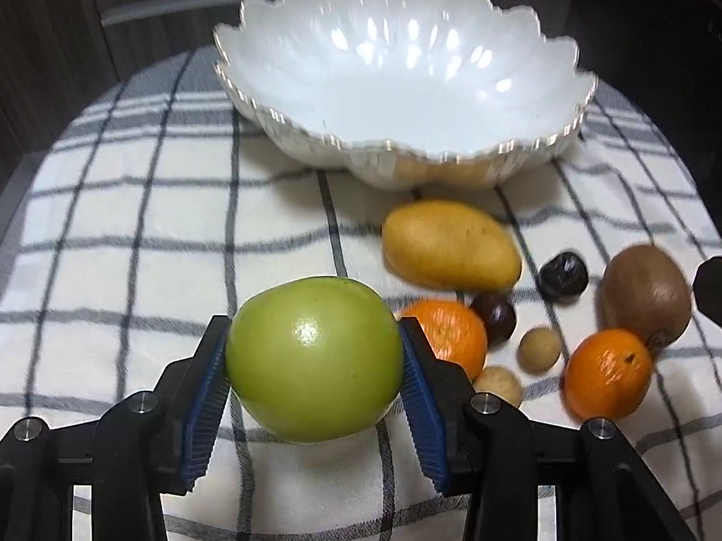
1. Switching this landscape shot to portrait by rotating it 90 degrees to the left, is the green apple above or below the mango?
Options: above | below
below
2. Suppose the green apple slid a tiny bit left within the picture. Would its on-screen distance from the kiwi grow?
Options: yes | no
yes
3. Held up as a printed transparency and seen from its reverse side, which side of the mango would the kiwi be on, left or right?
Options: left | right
left
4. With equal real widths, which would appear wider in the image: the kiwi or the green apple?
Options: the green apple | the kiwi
the green apple
